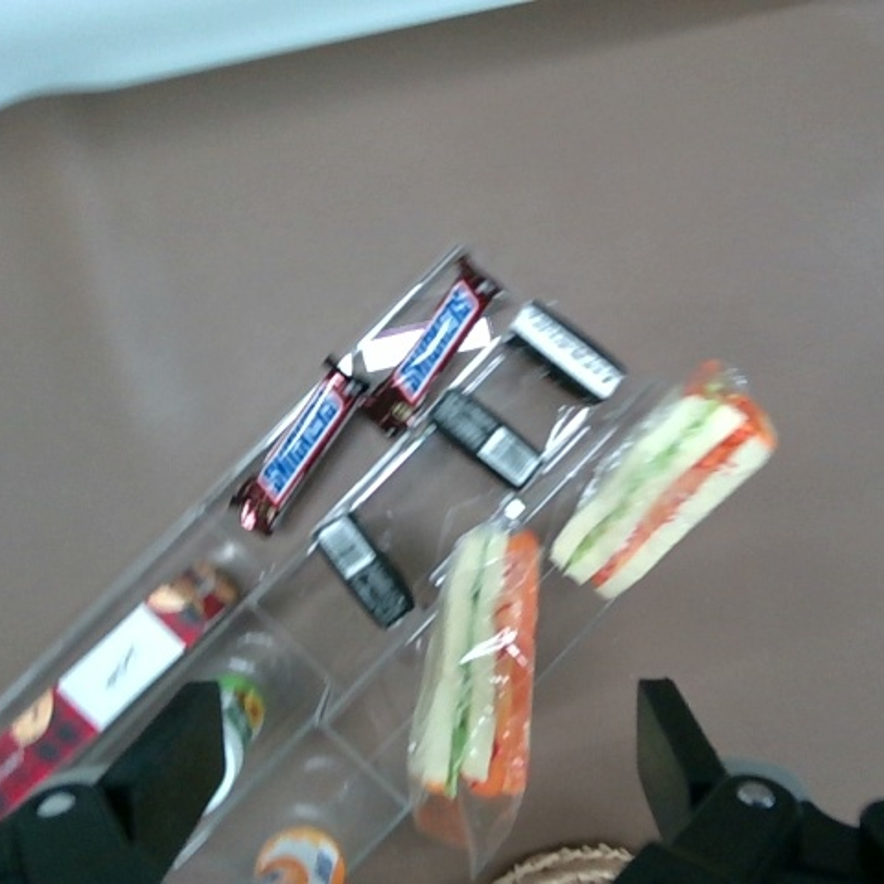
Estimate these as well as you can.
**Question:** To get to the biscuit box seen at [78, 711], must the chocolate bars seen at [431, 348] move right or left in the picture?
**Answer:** Left.

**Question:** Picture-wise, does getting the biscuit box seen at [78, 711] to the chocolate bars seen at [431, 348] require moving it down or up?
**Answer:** Up.

